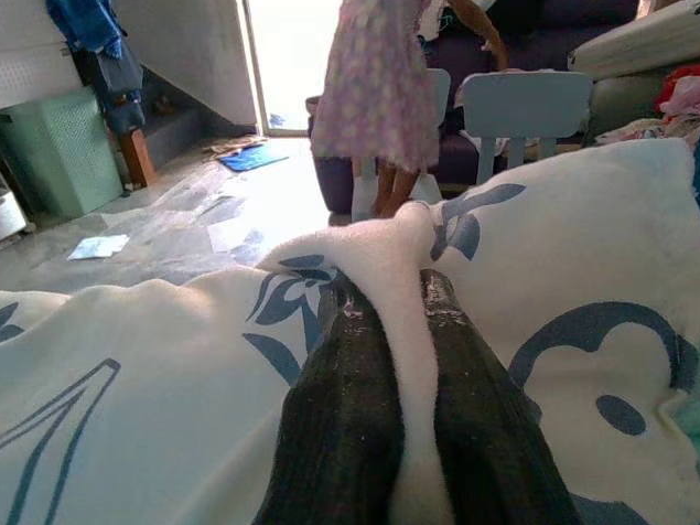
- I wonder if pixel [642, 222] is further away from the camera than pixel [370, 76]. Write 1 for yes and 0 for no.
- 0
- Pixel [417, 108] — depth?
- 111.1 cm
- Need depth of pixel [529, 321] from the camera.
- 10.1 cm
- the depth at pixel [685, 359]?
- 9.6 cm
